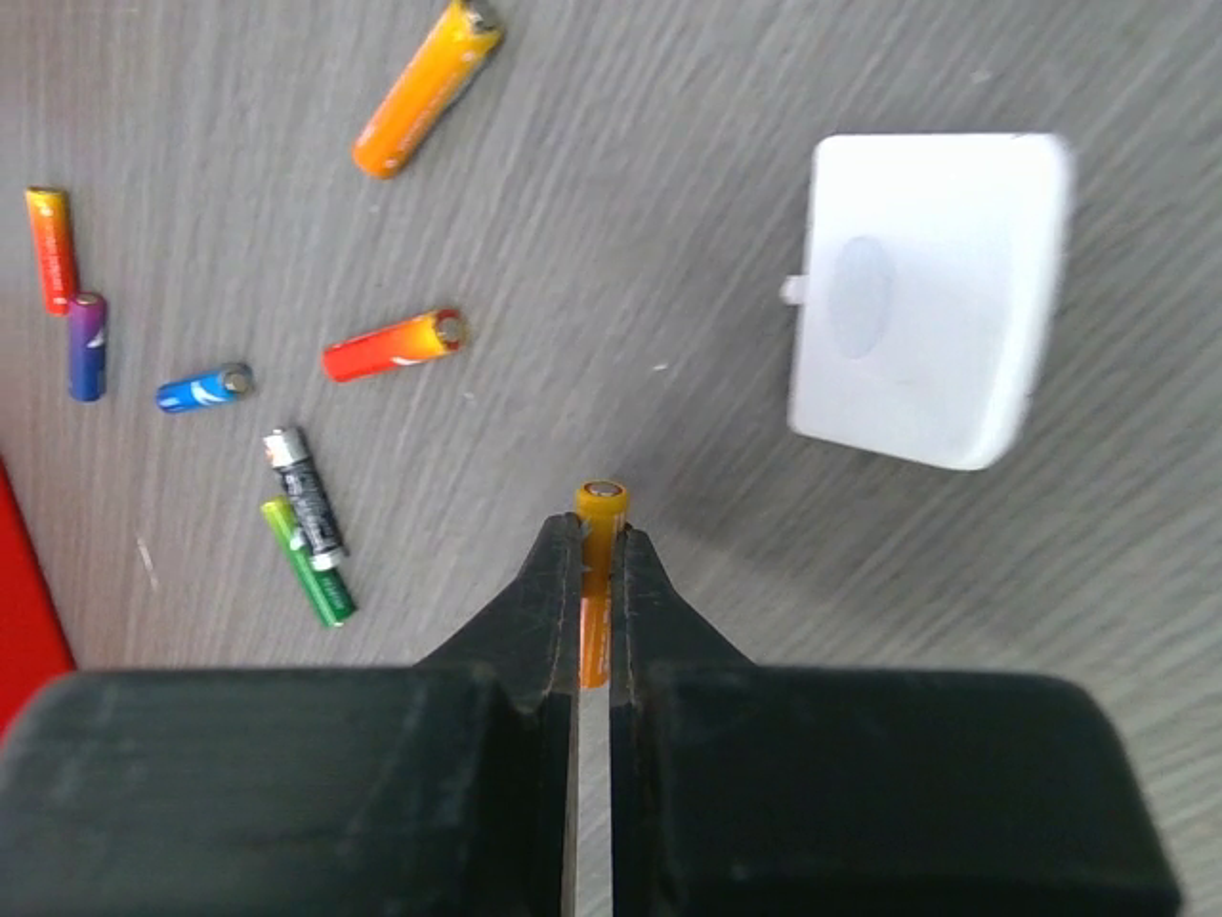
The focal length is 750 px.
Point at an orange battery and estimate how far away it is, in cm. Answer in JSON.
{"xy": [468, 29], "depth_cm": 13.6}
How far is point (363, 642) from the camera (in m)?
0.236
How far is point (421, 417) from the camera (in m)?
0.189
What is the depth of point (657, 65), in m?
0.128
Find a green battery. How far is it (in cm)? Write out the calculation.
Pixel: (325, 587)
Edge pixels: (274, 499), (343, 620)
Apparent size = √((343 - 274)² + (620 - 499)²) = 139 px
True size ≈ 4.2 cm
Distance from the camera = focal length × true size / apparent size = 750 × 4.2 / 139 = 22.7 cm
